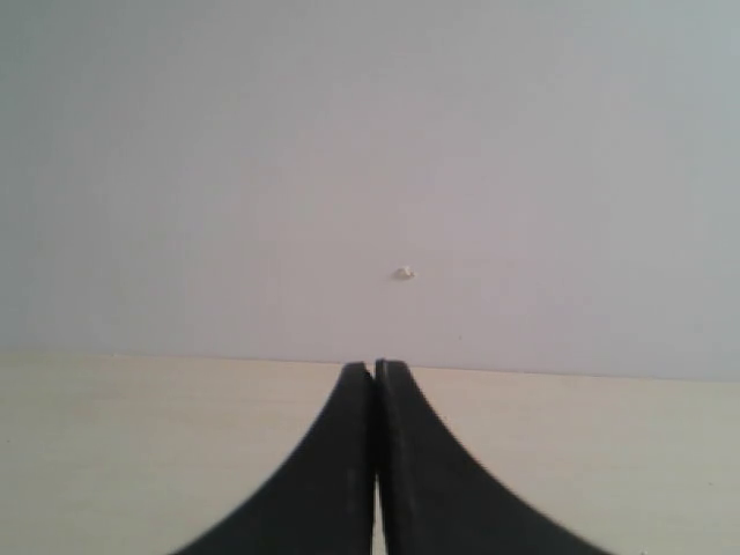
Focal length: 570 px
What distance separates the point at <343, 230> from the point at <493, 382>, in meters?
Going straight from the point at <343, 230> to the point at <493, 382> covers 0.272 meters.
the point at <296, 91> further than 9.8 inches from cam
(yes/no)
Yes
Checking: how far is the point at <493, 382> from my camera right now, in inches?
The distance from the camera to the point at <493, 382> is 28.2 inches.
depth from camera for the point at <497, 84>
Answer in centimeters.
The estimated depth of the point at <497, 84> from the camera is 61.3 centimeters.
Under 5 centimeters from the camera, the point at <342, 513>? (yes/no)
No
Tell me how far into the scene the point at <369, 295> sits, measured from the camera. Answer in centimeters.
The z-distance from the camera to the point at <369, 295> is 68.5 centimeters.
